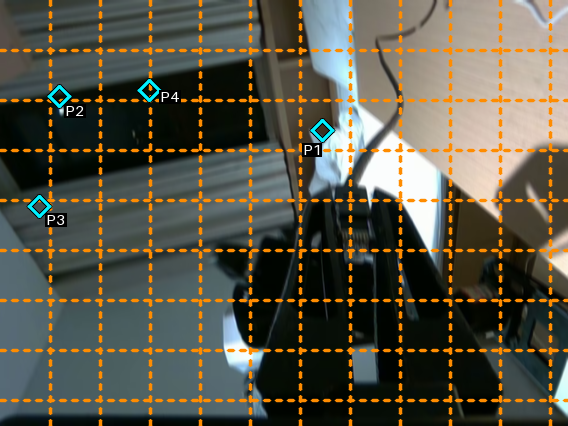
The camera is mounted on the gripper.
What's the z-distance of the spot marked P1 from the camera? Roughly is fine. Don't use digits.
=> two hundred forty-nine centimetres
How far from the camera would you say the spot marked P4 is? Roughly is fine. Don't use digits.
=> two hundred forty-nine centimetres
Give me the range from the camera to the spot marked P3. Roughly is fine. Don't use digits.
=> two hundred fifty-four centimetres
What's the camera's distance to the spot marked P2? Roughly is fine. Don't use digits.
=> two hundred forty-seven centimetres
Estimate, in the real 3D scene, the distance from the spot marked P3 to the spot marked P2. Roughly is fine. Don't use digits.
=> seventy centimetres
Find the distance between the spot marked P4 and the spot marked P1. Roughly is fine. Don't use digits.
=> one hundred twelve centimetres
